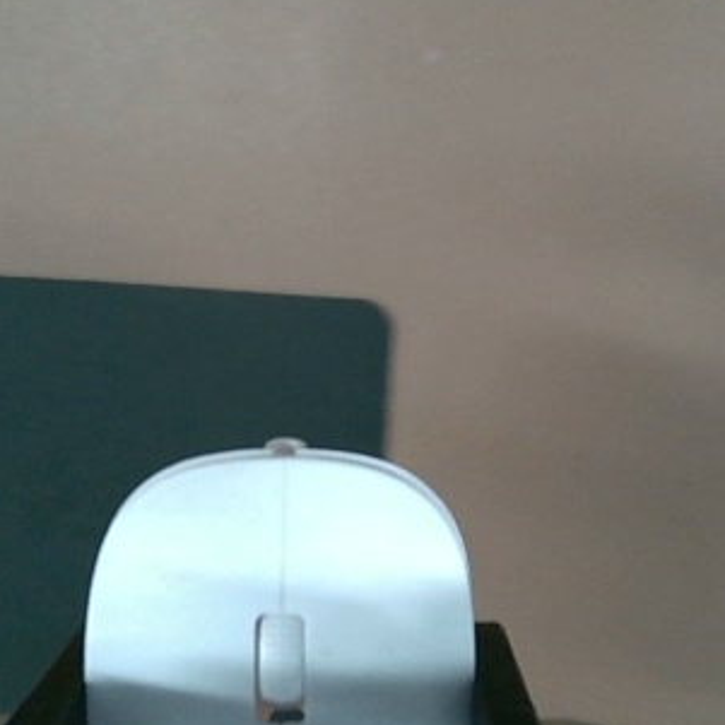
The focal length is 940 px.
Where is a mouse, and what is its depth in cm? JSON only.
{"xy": [278, 634], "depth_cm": 12.6}
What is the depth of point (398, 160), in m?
0.31
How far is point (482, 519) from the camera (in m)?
0.33
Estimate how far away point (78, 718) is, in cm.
13.3
